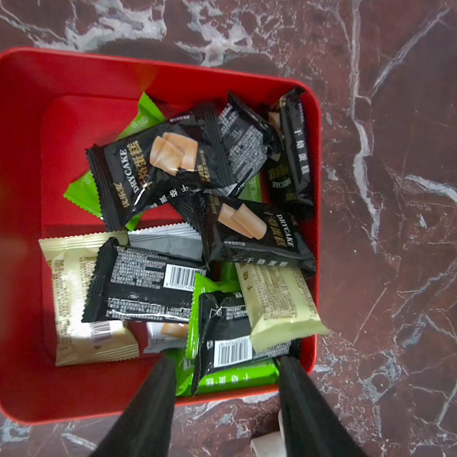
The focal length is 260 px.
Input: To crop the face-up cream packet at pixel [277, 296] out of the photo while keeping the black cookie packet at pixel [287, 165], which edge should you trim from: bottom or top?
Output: Bottom
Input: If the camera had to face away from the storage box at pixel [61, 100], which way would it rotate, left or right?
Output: Right
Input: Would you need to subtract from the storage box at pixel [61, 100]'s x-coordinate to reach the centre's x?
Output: No
